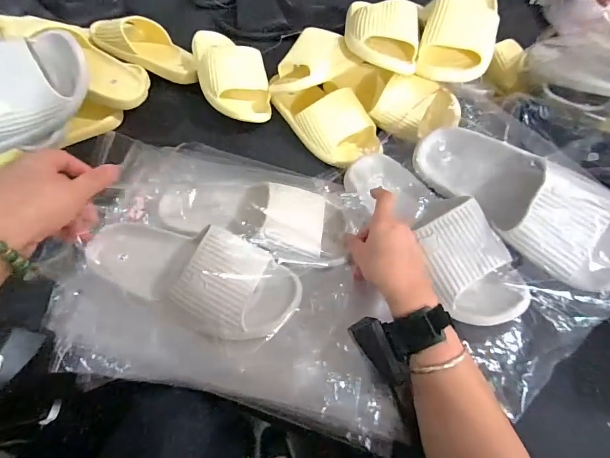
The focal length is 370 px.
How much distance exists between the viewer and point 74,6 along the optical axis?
799 mm

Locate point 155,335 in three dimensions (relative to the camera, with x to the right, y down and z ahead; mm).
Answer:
(-169, 121, 415)

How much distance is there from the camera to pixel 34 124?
50.8 cm

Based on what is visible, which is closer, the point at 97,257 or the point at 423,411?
the point at 423,411

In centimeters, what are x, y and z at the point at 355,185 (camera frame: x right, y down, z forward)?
(7.4, -6.3, 53.6)

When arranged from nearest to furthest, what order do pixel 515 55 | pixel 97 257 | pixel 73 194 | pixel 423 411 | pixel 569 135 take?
pixel 73 194, pixel 423 411, pixel 97 257, pixel 569 135, pixel 515 55

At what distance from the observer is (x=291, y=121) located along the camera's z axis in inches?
24.28

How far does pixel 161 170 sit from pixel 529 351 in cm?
53.4

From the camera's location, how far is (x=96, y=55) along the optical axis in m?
0.602

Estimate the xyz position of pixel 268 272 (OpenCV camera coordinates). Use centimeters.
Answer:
(-4.4, 5.1, 43.5)

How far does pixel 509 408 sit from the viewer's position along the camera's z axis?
0.386 meters

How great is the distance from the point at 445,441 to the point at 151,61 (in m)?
0.723

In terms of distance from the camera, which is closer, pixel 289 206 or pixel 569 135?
pixel 289 206

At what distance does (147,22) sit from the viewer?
0.714 meters

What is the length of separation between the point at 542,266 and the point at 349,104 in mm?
360

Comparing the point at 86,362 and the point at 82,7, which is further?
the point at 82,7

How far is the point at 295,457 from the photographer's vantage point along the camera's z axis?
1.528 ft

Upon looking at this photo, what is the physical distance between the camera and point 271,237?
0.428 m

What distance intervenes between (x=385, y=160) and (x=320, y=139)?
113mm

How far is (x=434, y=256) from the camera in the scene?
0.444m

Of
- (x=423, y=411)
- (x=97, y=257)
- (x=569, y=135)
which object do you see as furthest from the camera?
(x=569, y=135)

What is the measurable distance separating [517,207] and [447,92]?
21.2cm

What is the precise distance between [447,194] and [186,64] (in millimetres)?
529
